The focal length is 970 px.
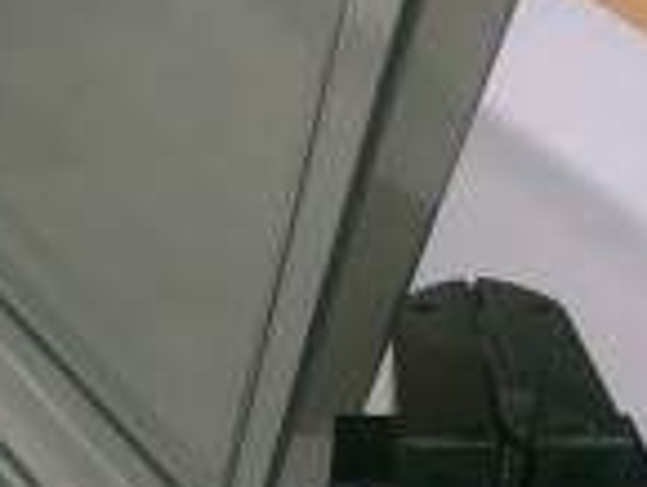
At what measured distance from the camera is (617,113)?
0.227 metres

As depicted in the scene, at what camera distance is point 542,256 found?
0.205m

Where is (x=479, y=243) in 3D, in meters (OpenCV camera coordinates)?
(0.034, 0.000, 0.207)

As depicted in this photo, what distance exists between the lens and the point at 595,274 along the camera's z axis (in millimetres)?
202

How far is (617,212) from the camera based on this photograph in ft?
0.691

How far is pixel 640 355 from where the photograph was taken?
0.190 metres

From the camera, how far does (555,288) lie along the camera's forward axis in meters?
0.200

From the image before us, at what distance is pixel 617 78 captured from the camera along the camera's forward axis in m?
0.233

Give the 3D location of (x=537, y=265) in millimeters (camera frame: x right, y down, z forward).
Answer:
(46, 5, 203)

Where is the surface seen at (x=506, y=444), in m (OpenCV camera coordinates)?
(0.015, 0.016, 0.077)

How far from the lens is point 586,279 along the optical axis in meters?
0.201

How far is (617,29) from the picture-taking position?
0.243 meters
